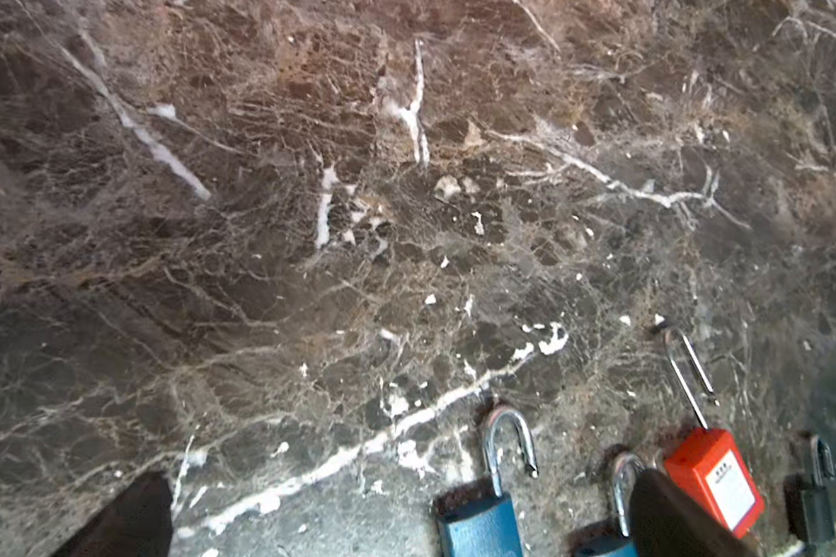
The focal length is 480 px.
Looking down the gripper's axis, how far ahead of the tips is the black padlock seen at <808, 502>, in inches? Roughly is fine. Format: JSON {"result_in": 5}
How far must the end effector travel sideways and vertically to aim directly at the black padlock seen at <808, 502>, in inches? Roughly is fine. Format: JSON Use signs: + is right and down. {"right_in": 11, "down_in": 8}
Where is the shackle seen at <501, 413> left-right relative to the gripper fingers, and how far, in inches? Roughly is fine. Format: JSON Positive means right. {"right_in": 2}
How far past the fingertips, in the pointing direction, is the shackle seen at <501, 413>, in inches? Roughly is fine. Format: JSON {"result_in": 4}
